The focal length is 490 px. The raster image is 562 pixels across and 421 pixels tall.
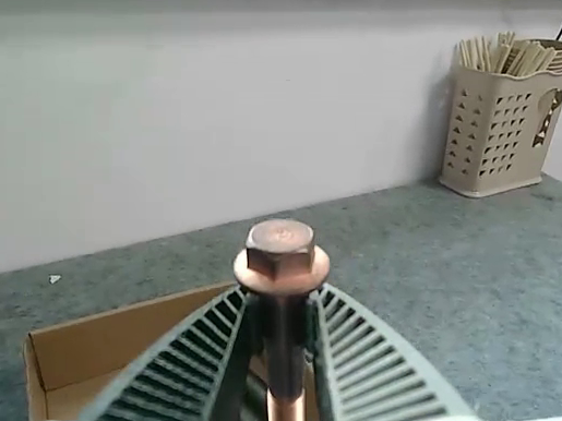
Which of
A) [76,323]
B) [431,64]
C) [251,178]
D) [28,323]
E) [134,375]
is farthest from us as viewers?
[431,64]

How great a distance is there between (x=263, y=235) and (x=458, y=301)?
384 millimetres

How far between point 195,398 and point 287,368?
4.1 cm

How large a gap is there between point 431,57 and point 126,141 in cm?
38.2

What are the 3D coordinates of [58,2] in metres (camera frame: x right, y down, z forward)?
(-0.177, -0.166, 0.399)

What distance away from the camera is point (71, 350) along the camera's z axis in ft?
1.09

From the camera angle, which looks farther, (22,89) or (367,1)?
(367,1)

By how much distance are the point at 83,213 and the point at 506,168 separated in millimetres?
526

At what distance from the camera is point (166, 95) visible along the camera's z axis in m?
0.47

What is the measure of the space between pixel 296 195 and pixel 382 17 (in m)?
0.22

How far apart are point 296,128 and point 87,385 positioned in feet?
1.11

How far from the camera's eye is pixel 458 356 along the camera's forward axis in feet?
1.27

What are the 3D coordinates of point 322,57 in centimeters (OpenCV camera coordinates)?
(4.5, -16.6, 53.7)

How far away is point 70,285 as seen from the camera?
0.45 meters

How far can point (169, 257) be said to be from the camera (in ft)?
1.63

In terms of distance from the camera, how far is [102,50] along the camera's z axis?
428 mm

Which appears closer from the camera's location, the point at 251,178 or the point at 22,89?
the point at 22,89

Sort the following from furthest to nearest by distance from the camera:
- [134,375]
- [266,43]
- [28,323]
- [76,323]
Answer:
1. [266,43]
2. [28,323]
3. [76,323]
4. [134,375]

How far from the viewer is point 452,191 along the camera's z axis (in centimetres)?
67.6

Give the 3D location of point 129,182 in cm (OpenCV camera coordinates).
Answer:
(-15.0, -2.7, 48.9)

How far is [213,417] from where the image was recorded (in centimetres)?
9.0

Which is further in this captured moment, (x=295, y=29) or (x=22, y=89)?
(x=295, y=29)

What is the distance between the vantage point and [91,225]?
48.7 cm
